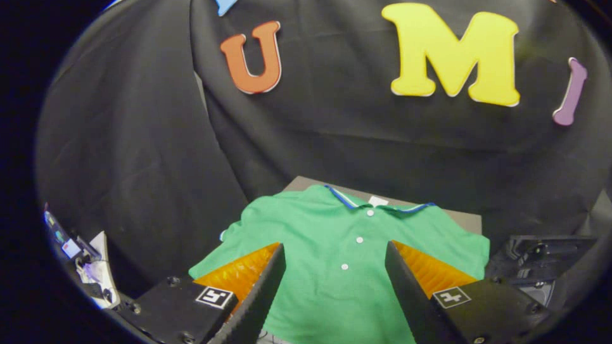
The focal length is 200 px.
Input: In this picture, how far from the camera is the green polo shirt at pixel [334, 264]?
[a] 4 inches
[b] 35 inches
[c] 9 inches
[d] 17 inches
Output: [c]
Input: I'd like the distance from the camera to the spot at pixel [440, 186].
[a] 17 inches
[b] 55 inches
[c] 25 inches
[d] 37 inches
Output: [c]
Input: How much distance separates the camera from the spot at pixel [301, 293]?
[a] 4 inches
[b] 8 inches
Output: [b]
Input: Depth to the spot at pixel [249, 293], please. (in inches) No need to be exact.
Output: 3 inches
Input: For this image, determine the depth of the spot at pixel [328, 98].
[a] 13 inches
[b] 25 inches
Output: [b]
